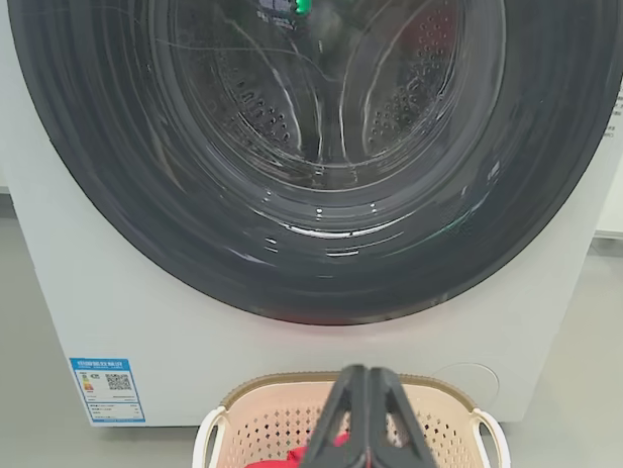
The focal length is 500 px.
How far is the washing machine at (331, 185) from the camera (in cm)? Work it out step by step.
Physical span ≈ 56.3 cm
Edges: (9, 185), (609, 185)
Apparent span = 609 - 9 = 600 px
Distance from the camera = focal length × physical span / apparent span = 500 × 56.3 / 600 = 46.9 cm
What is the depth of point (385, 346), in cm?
58.1
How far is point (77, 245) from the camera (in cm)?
47.7
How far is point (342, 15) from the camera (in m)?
0.430
